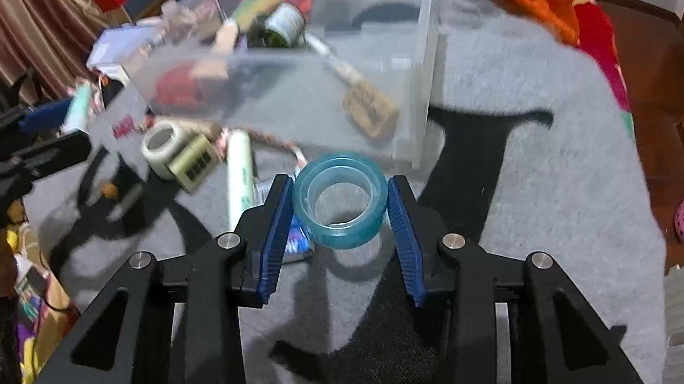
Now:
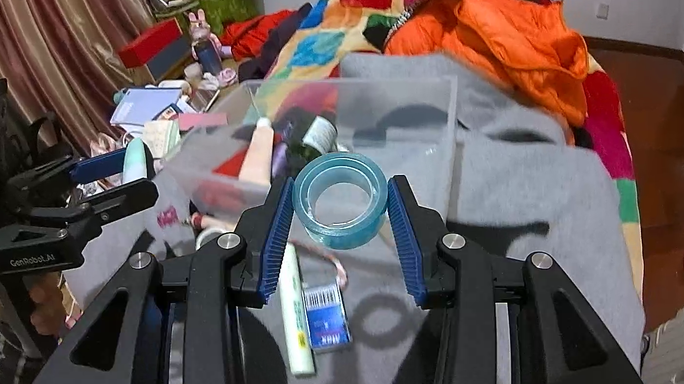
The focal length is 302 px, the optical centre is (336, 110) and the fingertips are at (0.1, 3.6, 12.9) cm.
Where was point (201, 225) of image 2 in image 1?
[154, 127]
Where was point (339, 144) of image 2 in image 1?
[308, 35]
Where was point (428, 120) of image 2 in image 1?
[408, 17]
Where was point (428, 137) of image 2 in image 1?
[407, 28]
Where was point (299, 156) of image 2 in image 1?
[261, 41]
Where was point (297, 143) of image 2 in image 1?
[260, 28]
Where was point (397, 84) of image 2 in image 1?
out of view
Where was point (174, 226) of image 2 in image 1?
[130, 136]
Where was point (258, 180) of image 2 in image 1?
[214, 68]
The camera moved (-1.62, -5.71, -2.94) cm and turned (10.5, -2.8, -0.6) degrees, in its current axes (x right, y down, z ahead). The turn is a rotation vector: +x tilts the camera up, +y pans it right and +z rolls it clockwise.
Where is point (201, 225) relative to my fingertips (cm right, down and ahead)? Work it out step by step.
In image 1: (154, 127)
Lens distortion: too large to triangulate
Depth ≈ 25.8 cm
Right of the camera ≈ -13.2 cm
Down from the camera ≈ 11.2 cm
From the fingertips = (right, down, depth) - fingertips = (-13.2, 11.2, 25.8) - (0.1, 3.6, 12.9) = (-13.3, 7.6, 12.9) cm
Between the fingers? no
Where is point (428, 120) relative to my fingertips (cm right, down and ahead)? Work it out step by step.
In image 1: (408, 17)
Lens distortion: too large to triangulate
Depth ≈ 30.5 cm
Right of the camera ≈ 9.6 cm
Down from the camera ≈ 1.0 cm
From the fingertips = (right, down, depth) - fingertips = (9.6, 1.0, 30.5) - (0.1, 3.6, 12.9) = (9.5, -2.6, 17.6) cm
Between the fingers? no
